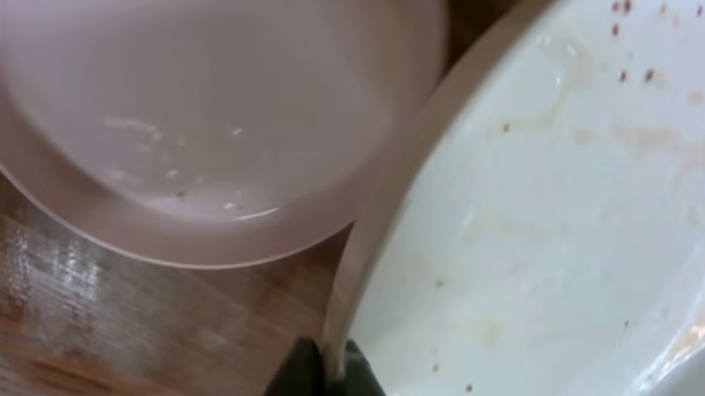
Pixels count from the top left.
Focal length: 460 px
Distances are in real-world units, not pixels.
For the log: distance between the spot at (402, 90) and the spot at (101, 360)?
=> 19.9cm
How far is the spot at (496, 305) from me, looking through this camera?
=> 10.9cm
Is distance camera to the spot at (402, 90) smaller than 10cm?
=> no
